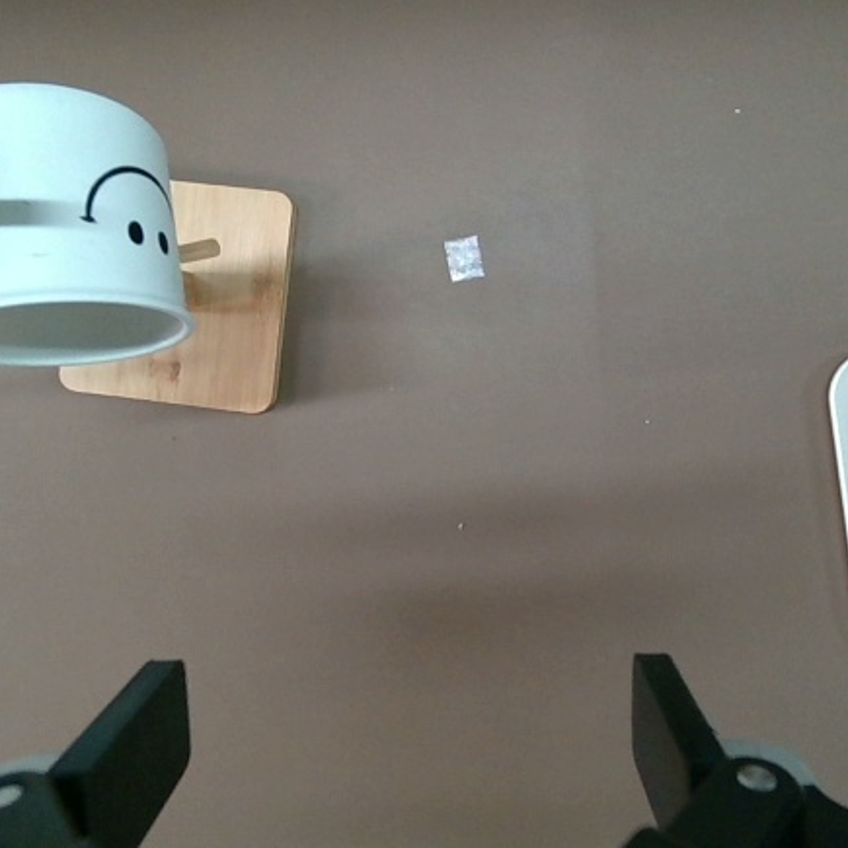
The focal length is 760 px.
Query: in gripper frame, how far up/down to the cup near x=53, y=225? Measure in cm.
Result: The gripper should go 11.0 cm up.
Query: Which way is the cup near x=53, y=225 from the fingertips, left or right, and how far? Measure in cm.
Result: Roughly 13.3 cm left.
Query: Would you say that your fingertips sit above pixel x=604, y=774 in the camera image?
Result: Yes.
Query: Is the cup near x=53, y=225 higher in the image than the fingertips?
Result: Yes.
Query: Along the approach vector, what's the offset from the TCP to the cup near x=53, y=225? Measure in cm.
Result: Roughly 10.9 cm.
